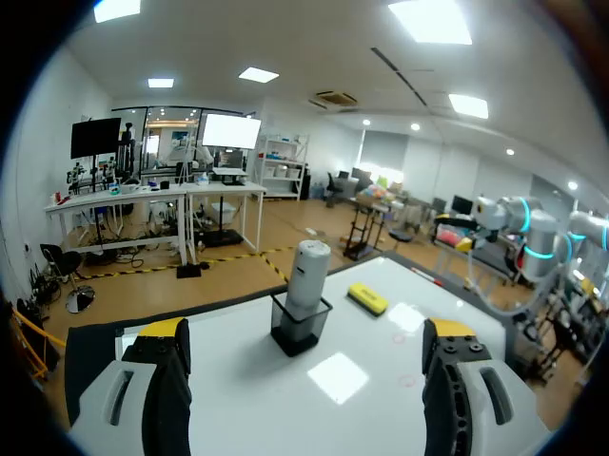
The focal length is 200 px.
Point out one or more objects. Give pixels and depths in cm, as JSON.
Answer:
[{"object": "probe", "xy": [307, 275], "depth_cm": 26.9}]

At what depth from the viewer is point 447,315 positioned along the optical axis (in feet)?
1.50

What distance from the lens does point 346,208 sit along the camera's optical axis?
17.534 ft

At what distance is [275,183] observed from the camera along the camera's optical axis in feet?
16.21

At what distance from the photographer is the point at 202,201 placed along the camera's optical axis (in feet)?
8.74

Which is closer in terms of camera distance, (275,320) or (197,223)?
(275,320)

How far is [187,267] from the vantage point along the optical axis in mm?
1666

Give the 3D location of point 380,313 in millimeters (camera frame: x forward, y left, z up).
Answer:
(451, -176, -196)

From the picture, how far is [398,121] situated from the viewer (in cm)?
374.9

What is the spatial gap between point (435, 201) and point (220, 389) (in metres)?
5.24

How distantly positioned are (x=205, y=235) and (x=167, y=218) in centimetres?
86.5

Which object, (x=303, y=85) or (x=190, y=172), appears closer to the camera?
(x=190, y=172)

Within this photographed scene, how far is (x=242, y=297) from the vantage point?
0.43 metres

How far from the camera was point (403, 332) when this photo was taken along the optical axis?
1.296ft

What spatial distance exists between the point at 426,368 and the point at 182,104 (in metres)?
6.20

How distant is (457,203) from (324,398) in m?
5.09

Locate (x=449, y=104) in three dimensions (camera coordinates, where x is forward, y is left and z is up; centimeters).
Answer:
(212.4, -225.9, 211.3)

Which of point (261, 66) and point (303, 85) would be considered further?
point (303, 85)
